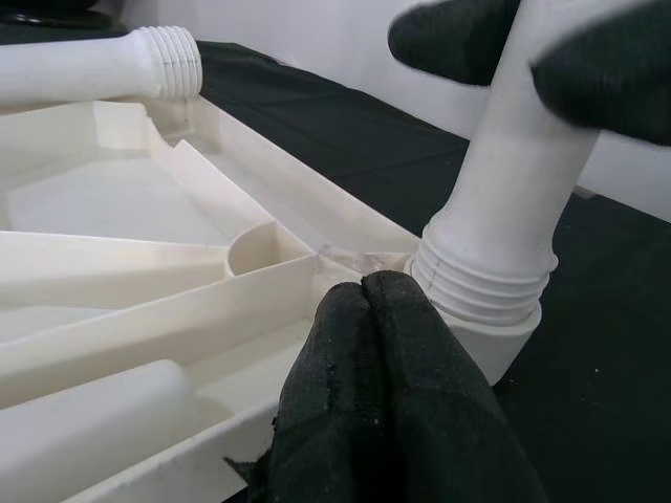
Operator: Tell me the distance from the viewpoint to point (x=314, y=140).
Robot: 44.2 centimeters
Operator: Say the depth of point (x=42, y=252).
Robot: 17.4 centimeters
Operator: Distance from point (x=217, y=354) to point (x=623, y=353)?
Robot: 21.3 centimeters
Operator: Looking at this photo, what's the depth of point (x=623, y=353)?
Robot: 23.4 centimeters
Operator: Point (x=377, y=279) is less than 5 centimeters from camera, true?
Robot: nope
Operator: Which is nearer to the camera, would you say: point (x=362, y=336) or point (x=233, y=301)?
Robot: point (x=362, y=336)
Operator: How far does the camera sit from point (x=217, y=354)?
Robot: 17.8 centimeters
